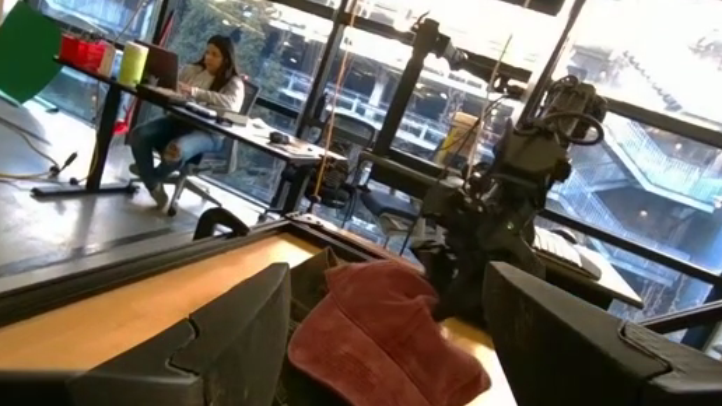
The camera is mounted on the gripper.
**Question:** Is the distance from the camera to the spot at <416, 184> greater than the distance to the spot at <482, 6>? True or false?
**Answer:** false

**Question:** I need to know which of the spot at <39, 174> and the spot at <51, 17> is farther from the camera. Reply in plain English.
**Answer:** the spot at <51, 17>

**Question:** How far from the camera would you say the spot at <90, 233> is? Reply in plain English.
**Answer:** Estimated at 242 centimetres.

**Question:** Give me the depth of the spot at <423, 73>. Reply in plain English.
**Answer:** Maybe 131 centimetres.

**Question:** Depth of the spot at <603, 219> from the viewer? Reply in plain English.
**Answer:** The spot at <603, 219> sits about 346 centimetres away.

**Question:** Kindly provide the distance between the spot at <603, 219> and the spot at <416, 184>. Reply in plain English.
**Answer:** Straight line: 277 centimetres.

